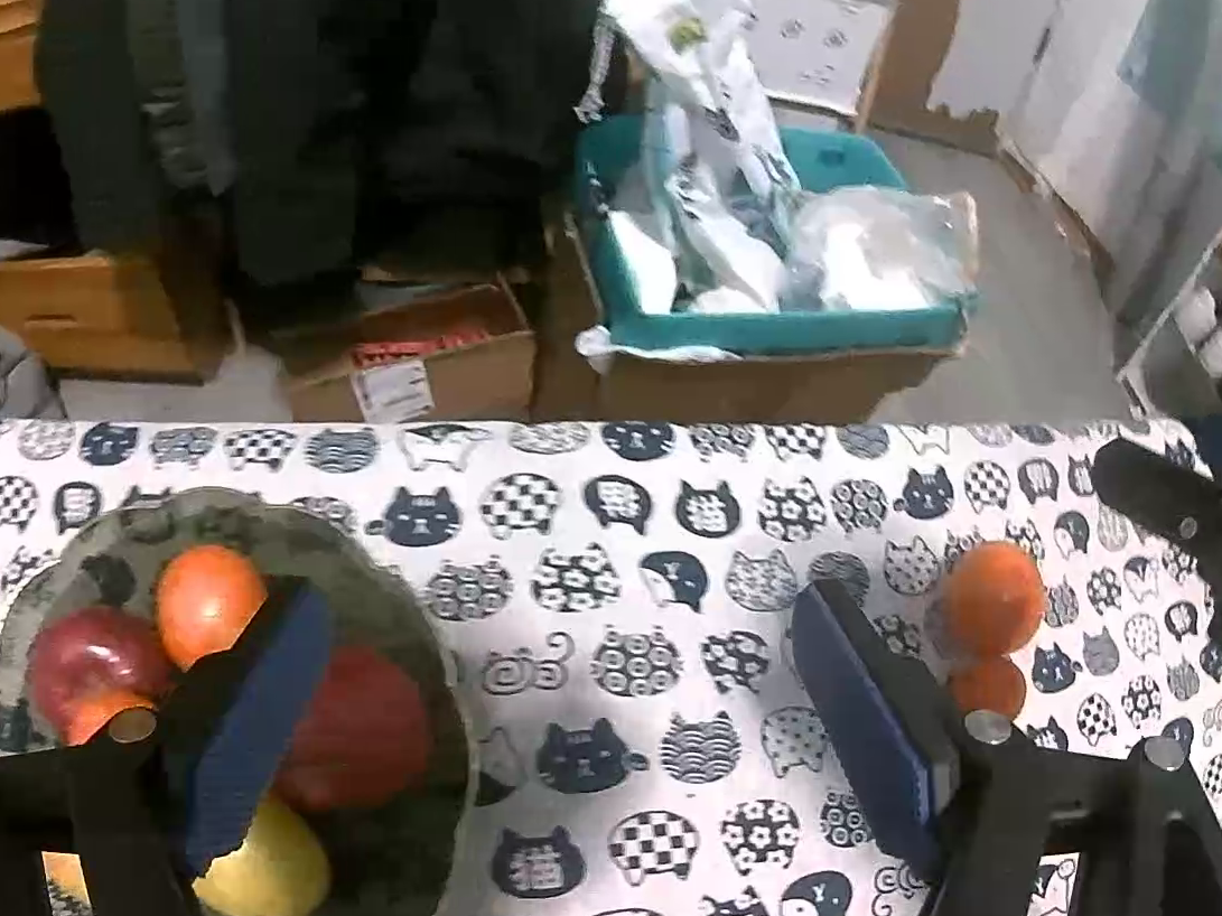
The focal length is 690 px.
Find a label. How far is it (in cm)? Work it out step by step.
Position in the image: (391, 393)
Edge pixels: (357, 401), (430, 385)
Size in the image = √((430 - 357)² + (401 - 385)²) = 75 px
True size ≈ 7.6 cm
Distance = focal length × true size / size in the image = 690 × 7.6 / 75 = 69.9 cm
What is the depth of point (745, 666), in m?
0.309
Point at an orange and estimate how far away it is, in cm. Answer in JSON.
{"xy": [995, 600], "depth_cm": 30.0}
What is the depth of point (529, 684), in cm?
28.7
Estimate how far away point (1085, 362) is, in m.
1.086
